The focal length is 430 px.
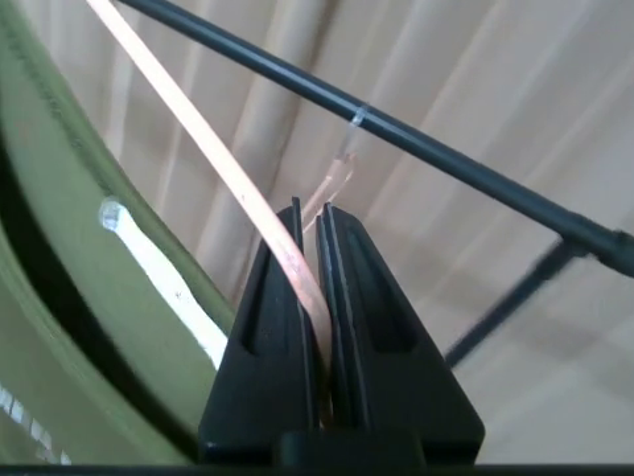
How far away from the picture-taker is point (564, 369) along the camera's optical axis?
88.6 cm

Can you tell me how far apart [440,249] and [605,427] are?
0.527m

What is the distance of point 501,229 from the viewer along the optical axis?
2.515 ft

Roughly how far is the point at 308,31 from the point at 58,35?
549 mm

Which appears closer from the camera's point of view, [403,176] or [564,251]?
[564,251]

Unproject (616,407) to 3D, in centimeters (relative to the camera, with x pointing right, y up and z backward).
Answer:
(58.5, -33.3, -88.6)

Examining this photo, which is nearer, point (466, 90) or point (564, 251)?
point (564, 251)

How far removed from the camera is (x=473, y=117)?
0.673m

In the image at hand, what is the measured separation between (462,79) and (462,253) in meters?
0.317

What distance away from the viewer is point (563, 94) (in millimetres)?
616

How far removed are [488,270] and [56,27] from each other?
0.974 meters

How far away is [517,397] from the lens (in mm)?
980

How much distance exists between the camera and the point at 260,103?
2.538 feet

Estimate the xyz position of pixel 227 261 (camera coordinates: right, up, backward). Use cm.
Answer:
(-22.7, -5.9, -108.0)

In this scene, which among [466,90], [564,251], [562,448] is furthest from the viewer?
[562,448]

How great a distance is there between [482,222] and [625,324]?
0.301 metres

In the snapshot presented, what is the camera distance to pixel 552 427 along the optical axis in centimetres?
99.3

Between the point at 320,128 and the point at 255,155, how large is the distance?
153 millimetres

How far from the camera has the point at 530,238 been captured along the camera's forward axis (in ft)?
2.486

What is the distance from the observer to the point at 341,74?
69.5 cm

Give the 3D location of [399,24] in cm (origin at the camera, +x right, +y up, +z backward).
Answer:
(11.7, 30.5, -62.4)

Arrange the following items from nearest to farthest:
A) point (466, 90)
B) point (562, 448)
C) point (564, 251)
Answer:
point (564, 251) < point (466, 90) < point (562, 448)
